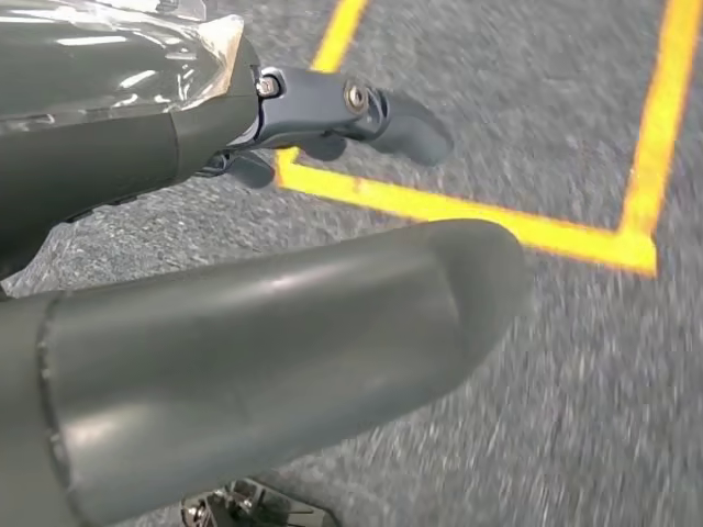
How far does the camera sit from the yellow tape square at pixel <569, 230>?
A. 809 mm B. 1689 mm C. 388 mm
C.

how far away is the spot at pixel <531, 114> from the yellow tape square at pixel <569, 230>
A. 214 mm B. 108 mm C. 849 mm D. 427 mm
B.

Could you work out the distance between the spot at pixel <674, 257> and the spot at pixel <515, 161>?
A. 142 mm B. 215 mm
A.

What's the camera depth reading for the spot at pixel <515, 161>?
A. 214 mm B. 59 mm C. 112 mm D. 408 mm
D.

